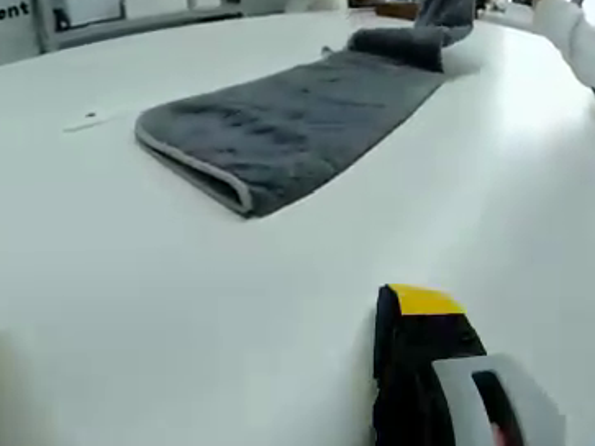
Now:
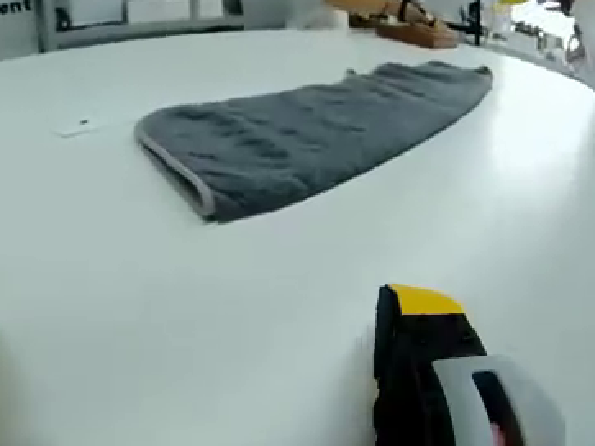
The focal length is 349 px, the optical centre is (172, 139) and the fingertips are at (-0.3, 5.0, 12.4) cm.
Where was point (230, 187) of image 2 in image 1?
[262, 178]
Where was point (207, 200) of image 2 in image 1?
[243, 195]
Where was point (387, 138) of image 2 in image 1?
[401, 112]
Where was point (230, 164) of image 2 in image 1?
[253, 155]
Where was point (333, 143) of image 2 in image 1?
[348, 122]
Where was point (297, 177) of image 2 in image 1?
[324, 160]
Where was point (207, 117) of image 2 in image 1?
[212, 109]
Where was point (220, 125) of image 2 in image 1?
[228, 116]
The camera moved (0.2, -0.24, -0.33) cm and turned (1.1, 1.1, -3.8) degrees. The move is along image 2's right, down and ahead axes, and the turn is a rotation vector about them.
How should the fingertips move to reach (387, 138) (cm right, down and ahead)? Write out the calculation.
Match in image 1: (401, 112)
Lens distortion: too large to triangulate
Depth ≈ 24.6 cm
Right of the camera ≈ 17.6 cm
Down from the camera ≈ 0.0 cm
Offset = (right, down, depth) - fingertips = (17.6, 0.0, 24.6) - (-0.3, 5.0, 12.4) = (17.9, -5.0, 12.2) cm
Between the fingers? no
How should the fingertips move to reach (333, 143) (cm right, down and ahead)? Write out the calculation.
Match in image 1: (348, 122)
Lens distortion: too large to triangulate
Depth ≈ 24.5 cm
Right of the camera ≈ 12.2 cm
Down from the camera ≈ 0.3 cm
Offset = (right, down, depth) - fingertips = (12.2, 0.3, 24.5) - (-0.3, 5.0, 12.4) = (12.5, -4.7, 12.1) cm
Between the fingers? no
